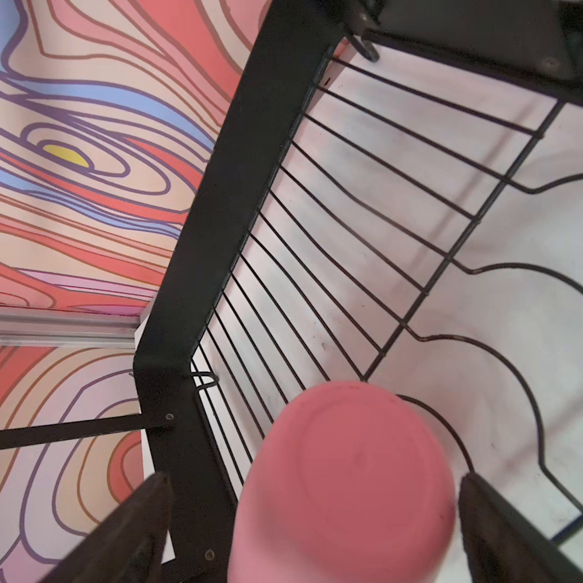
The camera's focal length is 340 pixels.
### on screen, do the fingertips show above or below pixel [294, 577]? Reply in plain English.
The fingertips appear above pixel [294, 577] in the photo.

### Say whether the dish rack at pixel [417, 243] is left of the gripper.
no

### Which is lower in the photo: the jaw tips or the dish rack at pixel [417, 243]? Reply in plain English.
In the photo, the jaw tips appear lower than the dish rack at pixel [417, 243].

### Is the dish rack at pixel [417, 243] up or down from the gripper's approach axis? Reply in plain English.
To aim directly at the dish rack at pixel [417, 243], the end effector must shift, in its own frame, up.

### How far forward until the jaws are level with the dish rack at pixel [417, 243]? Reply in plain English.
The approach depth from the fingertips to the dish rack at pixel [417, 243] is about 9.7 centimetres.

